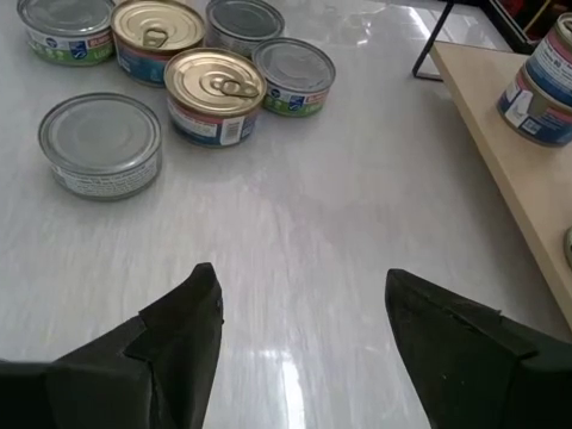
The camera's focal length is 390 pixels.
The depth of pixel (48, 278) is 24.7 cm.
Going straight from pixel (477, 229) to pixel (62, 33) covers 41.3 cm.
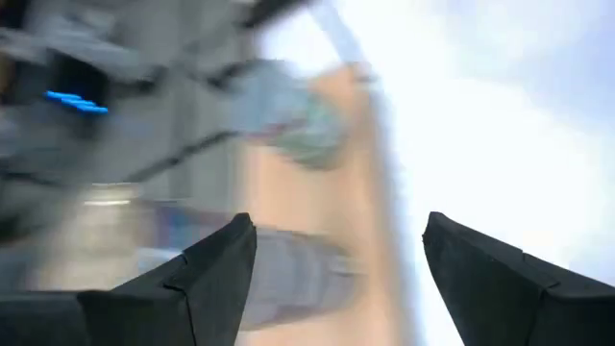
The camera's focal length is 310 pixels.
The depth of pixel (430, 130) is 39.9 cm.
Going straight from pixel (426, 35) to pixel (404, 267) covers 32.4 cm.
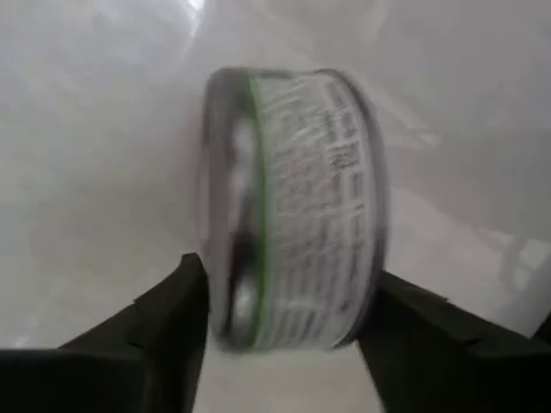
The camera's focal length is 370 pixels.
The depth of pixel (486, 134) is 18.5 cm.
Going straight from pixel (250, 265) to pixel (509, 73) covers 17.1 cm.
